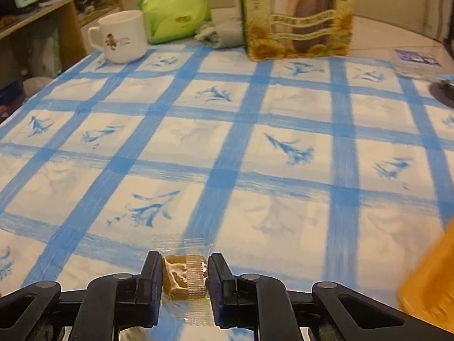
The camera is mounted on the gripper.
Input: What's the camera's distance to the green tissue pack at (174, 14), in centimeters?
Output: Estimated at 63.7 cm.
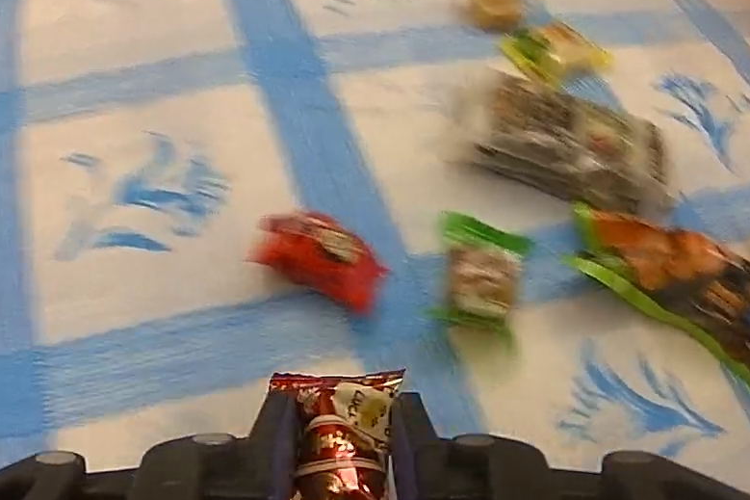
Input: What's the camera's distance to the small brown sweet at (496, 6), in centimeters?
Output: Estimated at 29.9 cm.
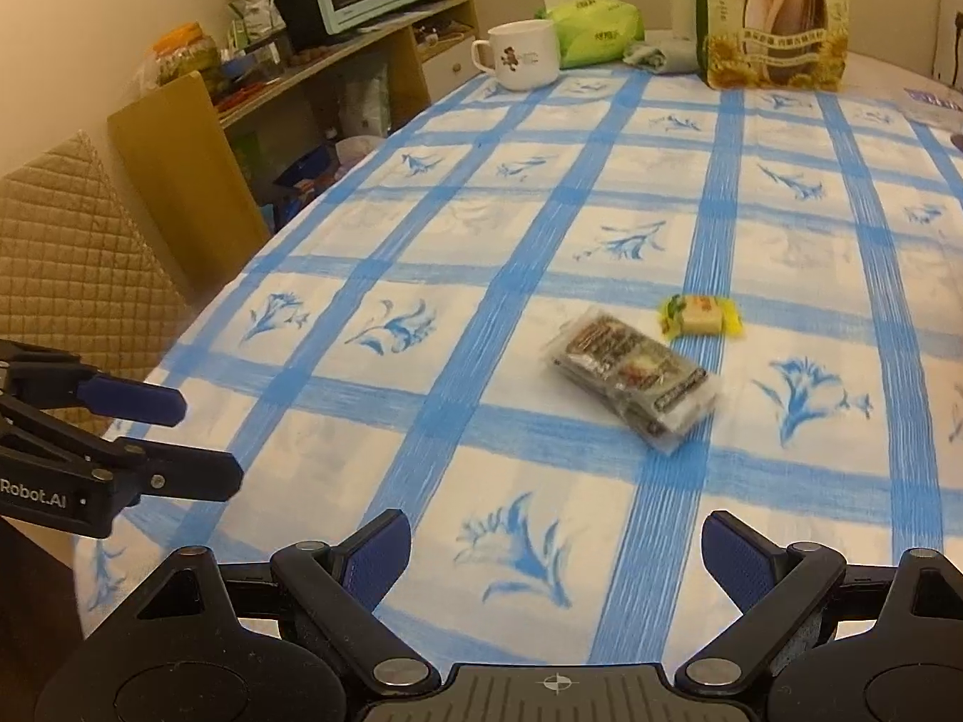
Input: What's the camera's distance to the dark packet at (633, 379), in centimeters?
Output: Estimated at 24.2 cm.
